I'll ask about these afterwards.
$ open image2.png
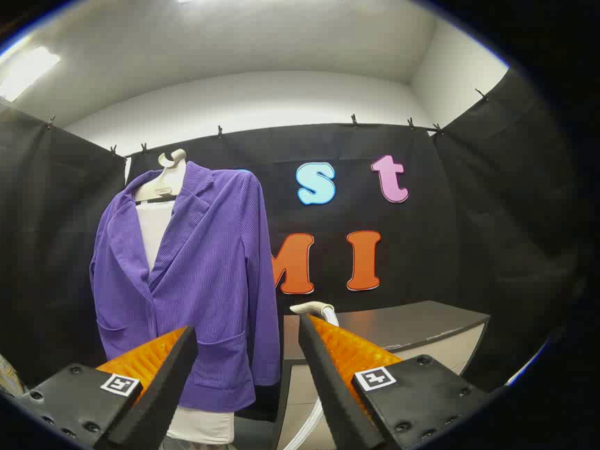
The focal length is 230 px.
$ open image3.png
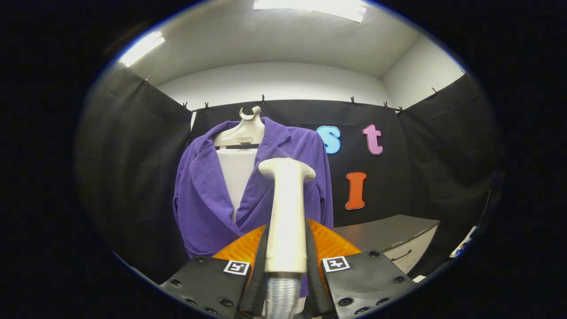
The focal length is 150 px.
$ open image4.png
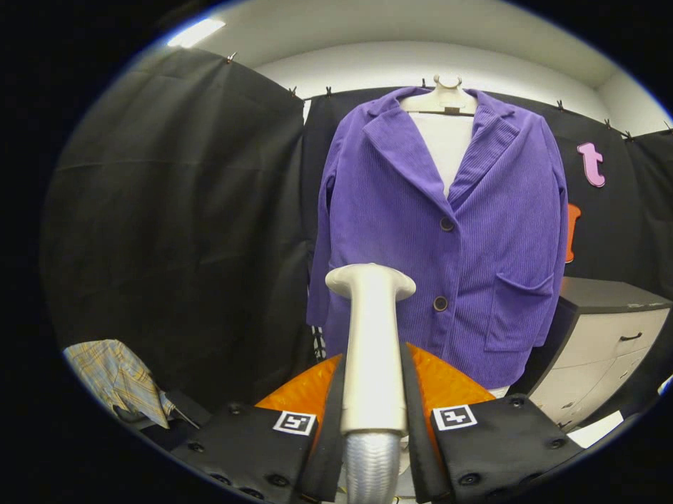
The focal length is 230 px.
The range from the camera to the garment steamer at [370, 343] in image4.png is 0.112 metres.
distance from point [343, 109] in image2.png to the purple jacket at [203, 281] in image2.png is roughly 1.924 metres
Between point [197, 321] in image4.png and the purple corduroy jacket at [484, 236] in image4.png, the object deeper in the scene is point [197, 321] in image4.png.
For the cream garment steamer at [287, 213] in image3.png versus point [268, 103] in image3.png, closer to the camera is the cream garment steamer at [287, 213] in image3.png.
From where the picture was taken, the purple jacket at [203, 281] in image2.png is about 0.374 metres away.
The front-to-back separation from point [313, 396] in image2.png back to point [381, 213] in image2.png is 0.743 metres.
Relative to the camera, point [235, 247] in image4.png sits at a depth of 0.887 metres.
